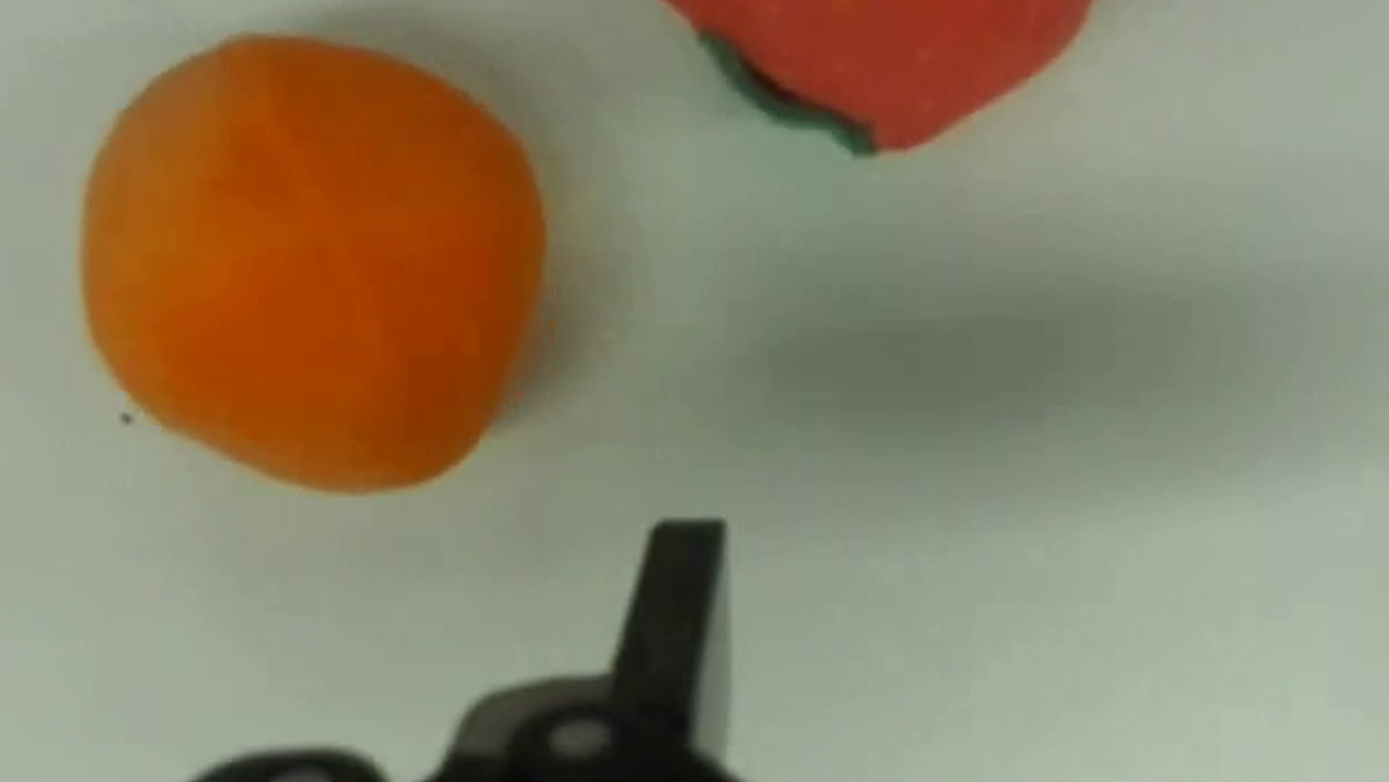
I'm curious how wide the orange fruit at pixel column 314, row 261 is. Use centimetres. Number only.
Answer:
5.6
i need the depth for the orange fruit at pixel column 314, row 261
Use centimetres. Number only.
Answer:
18.8
